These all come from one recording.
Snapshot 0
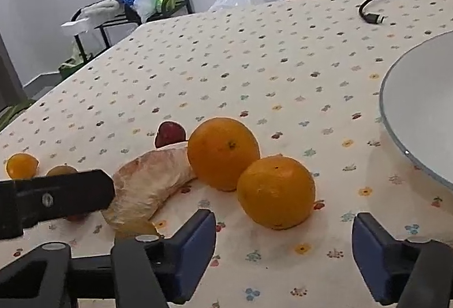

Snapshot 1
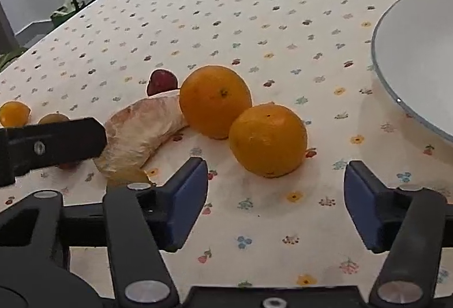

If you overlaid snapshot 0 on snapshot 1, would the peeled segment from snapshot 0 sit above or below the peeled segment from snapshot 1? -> below
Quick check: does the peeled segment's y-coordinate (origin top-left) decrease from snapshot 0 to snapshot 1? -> yes
